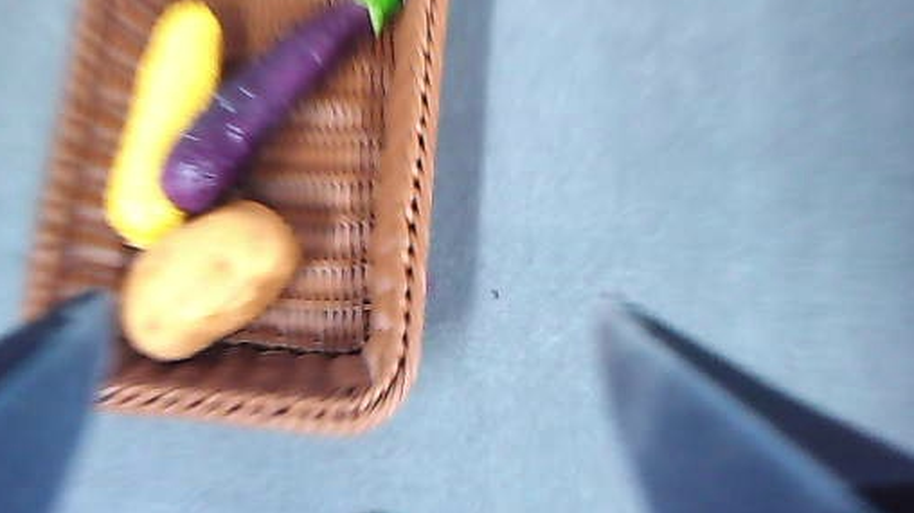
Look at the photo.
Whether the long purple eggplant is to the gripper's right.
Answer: Nope
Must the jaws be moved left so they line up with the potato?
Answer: Yep
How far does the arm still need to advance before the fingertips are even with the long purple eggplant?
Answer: ~0.250 m
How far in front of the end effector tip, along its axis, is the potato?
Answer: ~0.205 m
